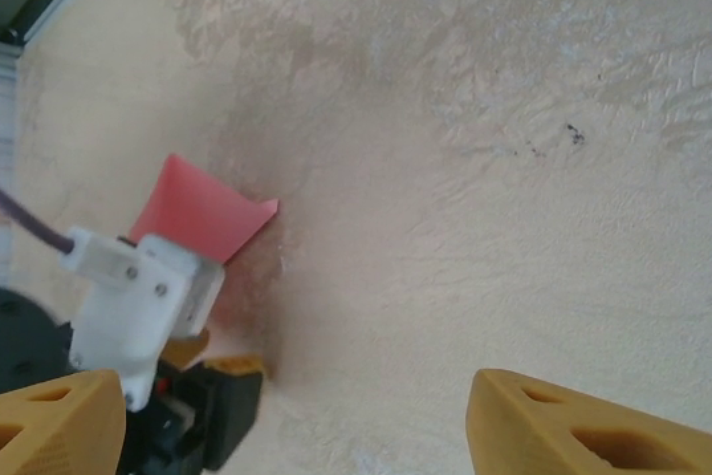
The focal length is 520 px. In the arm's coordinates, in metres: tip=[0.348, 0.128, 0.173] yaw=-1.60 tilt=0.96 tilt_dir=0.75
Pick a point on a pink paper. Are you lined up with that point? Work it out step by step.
Pink paper: at (194, 211)
Going straight down, the gripper lands at: (586, 336)
Error right in the picture ≈ -0.253 m
Error up in the picture ≈ 0.074 m
Picture right, in the arm's axes = (cos(yaw), sin(yaw)) = (cos(-1.60), sin(-1.60)) = (-0.029, -1.000)
Picture up, in the arm's axes = (-sin(yaw), cos(yaw)) = (1.000, -0.029)
Move = error right * picture right + error up * picture up = -0.253 * (-0.029, -1.000) + 0.074 * (1.000, -0.029) = (0.081, 0.251) m
New position = tip + move = (0.348, 0.128) + (0.081, 0.251) = (0.429, 0.379) m
Distance to move = sqrt(0.081^2 + 0.251^2) = 0.264 m
Lined up (within 0.02 m)? 0.264 >= 0.02, so no
